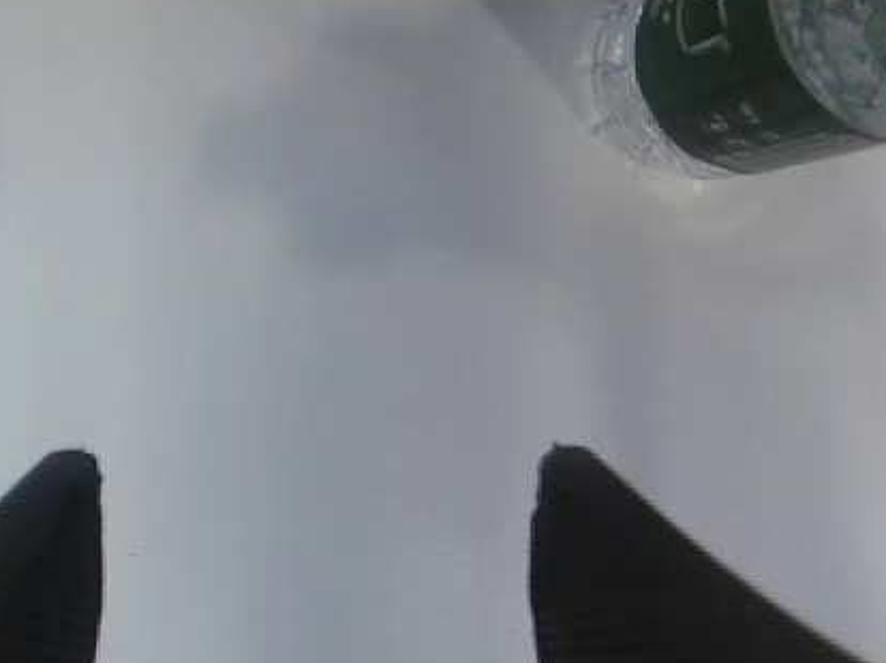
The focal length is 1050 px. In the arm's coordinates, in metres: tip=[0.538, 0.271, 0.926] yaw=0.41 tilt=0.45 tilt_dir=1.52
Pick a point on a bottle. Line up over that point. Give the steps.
Bottle: at (816, 16)
Where the gripper would land: (192, 397)
Error right in the image ~ 0.102 m
Error up in the image ~ 0.077 m
Image right, in the arm's axes = (cos(yaw), sin(yaw)) = (cos(0.41), sin(0.41)) = (0.917, 0.399)
Image up, in the arm's axes = (-sin(yaw), cos(yaw)) = (-0.399, 0.917)
Move = error right * image right + error up * image up = 0.102 * (0.917, 0.399) + 0.077 * (-0.399, 0.917) = (0.063, 0.111) m
Target = tip + move = (0.538, 0.271) + (0.063, 0.111) = (0.601, 0.382) m
Distance to move = sqrt(0.063**2 + 0.111**2) = 0.128 m
Already lined up (within 0.02 m)? 0.128 >= 0.02, so no
